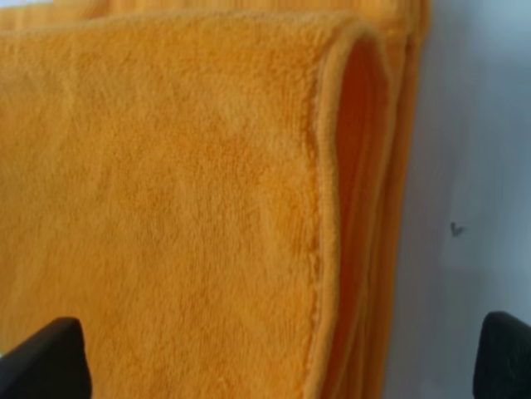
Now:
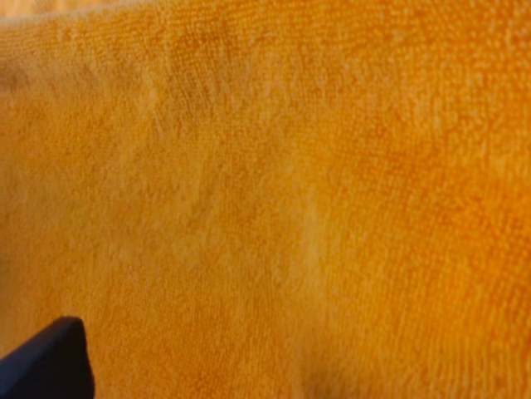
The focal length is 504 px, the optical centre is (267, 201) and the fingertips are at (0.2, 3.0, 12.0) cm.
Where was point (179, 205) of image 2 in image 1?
[90, 184]
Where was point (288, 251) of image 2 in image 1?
[162, 215]
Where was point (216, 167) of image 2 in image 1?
[111, 153]
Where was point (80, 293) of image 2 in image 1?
[29, 256]
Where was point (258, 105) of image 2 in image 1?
[135, 106]
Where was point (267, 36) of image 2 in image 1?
[131, 58]
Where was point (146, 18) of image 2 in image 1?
[60, 40]
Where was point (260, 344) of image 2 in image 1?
[146, 287]
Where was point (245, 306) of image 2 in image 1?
[136, 259]
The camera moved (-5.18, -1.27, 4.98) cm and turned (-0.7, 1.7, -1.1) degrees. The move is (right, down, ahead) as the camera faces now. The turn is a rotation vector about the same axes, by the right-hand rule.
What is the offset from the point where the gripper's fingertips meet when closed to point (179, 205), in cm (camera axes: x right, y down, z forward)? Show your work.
Same point in image 1: (90, 184)
Lens distortion: small
Corrected for the turn = (90, 184) rotated by (0.7, -1.7, 1.1) degrees = (73, 174)
Shift in x = 73 - 179 = -106 px
Pixels from centre = 73 - 267 = -194 px
Depth = (focal length * move right - pixels from centre * move ahead) / shift = (504 * (-5.18) - (-194) * 4.98) / (-106) = (-2610.72 - (-966.12)) / (-106) = -1644.6 / (-106) = 15.5 cm
Right of the camera = (x - centre x) * depth / focal length = (179 - 267) * 15.5 / 504 = -2.7 cm
Down from the camera = (y - centre y) * depth / focal length = (205 - 201) * 15.5 / 504 = 0.1 cm
From the fingertips = (right, down, depth) - fingertips = (-2.7, 0.1, 15.5) - (0.2, 3.0, 12.0) = (-2.9, -2.9, 3.5) cm
Between the fingers? no
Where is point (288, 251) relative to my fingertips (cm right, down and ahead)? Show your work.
Same point in image 1: (162, 215)
Lens distortion: small
Corrected for the turn = (162, 215) rotated by (0.7, -1.7, 1.1) degrees = (146, 207)
Shift in x = 146 - 288 = -142 px
Pixels from centre = 146 - 267 = -121 px
Depth = (focal length * move right - pixels from centre * move ahead) / shift = (504 * (-5.18) - (-121) * 4.98) / (-142) = (-2610.72 - (-602.58)) / (-142) = -2008.14 / (-142) = 14.1 cm
Right of the camera = (x - centre x) * depth / focal length = (288 - 267) * 14.1 / 504 = 0.6 cm
Down from the camera = (y - centre y) * depth / focal length = (251 - 201) * 14.1 / 504 = 1.4 cm
From the fingertips = (right, down, depth) - fingertips = (0.6, 1.4, 14.1) - (0.2, 3.0, 12.0) = (0.4, -1.6, 2.1) cm
Between the fingers? no
